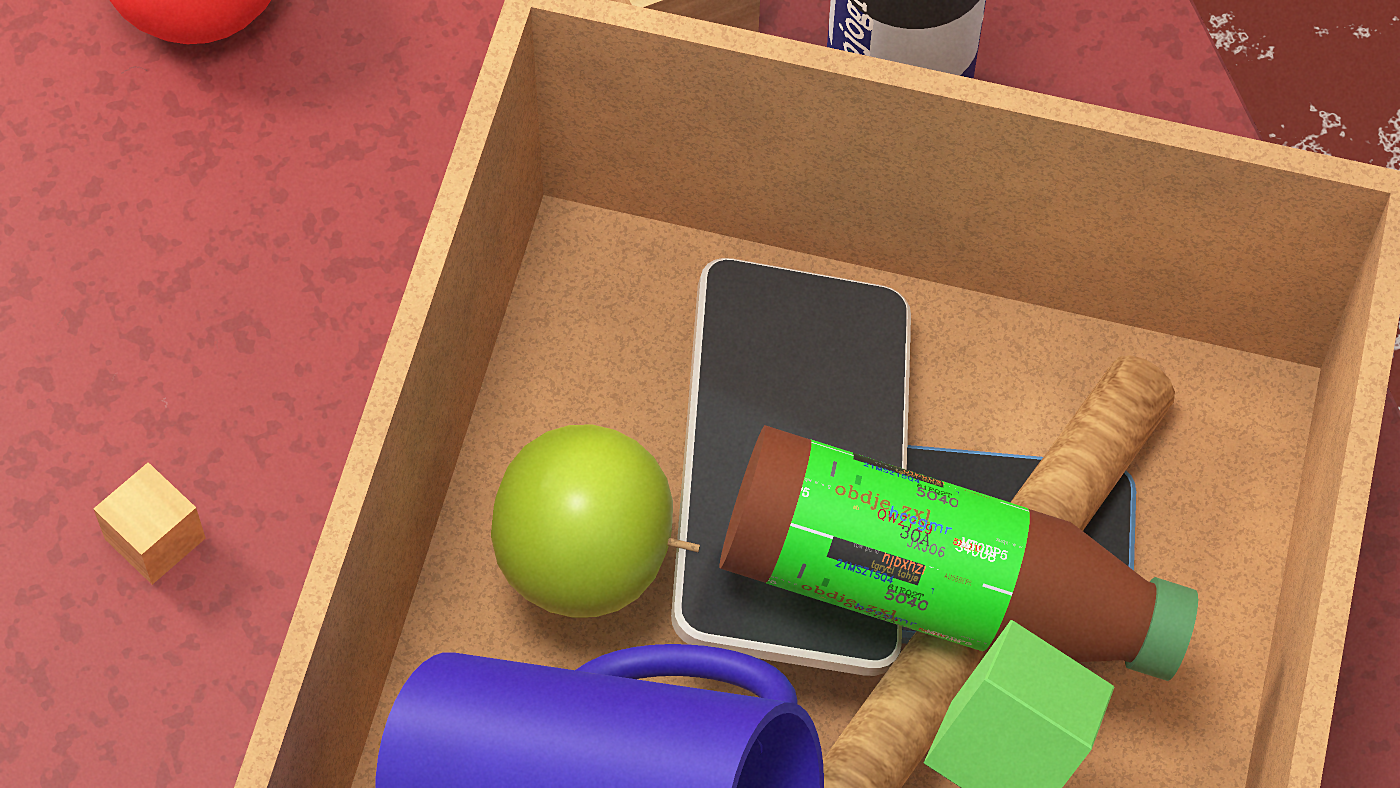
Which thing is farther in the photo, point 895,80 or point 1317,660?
point 895,80

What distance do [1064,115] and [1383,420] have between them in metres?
0.178

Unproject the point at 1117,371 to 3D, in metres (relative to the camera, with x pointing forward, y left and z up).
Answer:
(1.044, -0.142, 0.008)

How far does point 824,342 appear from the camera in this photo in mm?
1044

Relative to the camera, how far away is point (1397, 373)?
6.065 feet

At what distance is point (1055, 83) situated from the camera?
3.715ft

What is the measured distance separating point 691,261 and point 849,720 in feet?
0.597

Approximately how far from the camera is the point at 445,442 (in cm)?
102.5

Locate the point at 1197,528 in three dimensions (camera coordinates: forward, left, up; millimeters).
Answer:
(1045, -169, -46)

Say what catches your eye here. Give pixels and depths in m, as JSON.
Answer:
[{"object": "cube", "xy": [1020, 717], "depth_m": 0.875}]

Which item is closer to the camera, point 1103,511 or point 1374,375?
point 1374,375

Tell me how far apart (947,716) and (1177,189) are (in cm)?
20.4

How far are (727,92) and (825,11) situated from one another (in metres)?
0.143

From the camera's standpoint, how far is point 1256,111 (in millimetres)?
1935

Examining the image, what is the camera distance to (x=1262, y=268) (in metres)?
1.028

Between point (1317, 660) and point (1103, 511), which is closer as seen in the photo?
point (1317, 660)

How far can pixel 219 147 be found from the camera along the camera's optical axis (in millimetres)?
1116

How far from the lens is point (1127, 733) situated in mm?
1010
